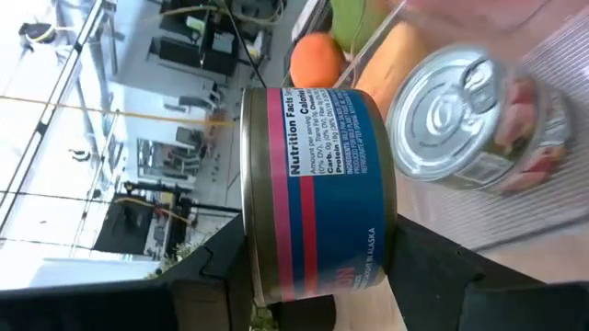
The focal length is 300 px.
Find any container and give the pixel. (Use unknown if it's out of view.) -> (x=469, y=119)
